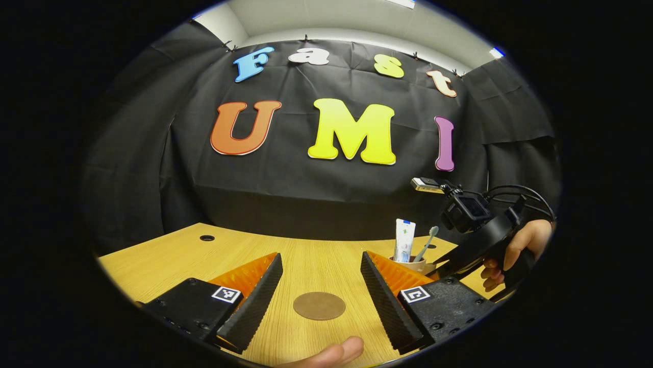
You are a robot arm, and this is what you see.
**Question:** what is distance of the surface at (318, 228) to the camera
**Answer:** It's 0.575 meters away.

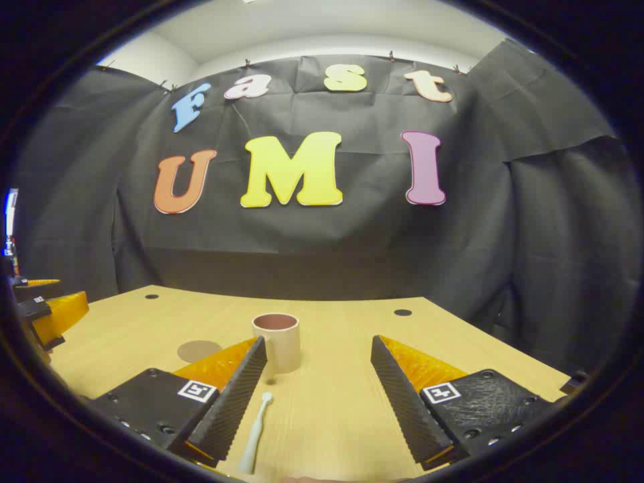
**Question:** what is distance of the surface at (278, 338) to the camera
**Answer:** It's 0.289 meters away.

